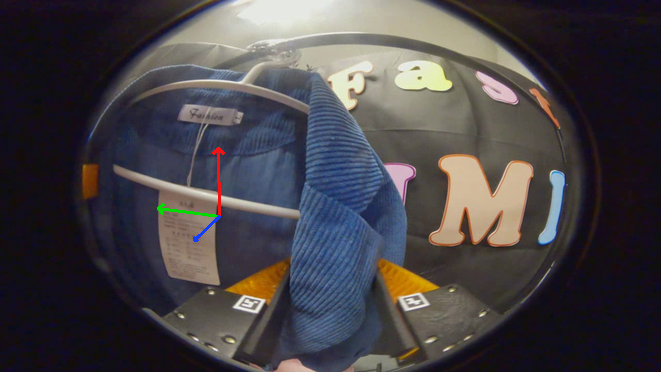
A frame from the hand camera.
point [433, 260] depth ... 394 millimetres
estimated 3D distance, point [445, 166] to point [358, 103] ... 460 millimetres
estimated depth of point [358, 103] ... 603 millimetres
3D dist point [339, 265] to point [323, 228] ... 28 millimetres
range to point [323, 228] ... 92 millimetres
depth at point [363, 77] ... 593 millimetres
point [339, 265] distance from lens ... 88 millimetres
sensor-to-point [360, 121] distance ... 591 millimetres
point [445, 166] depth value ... 373 millimetres
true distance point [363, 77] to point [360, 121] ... 298 millimetres
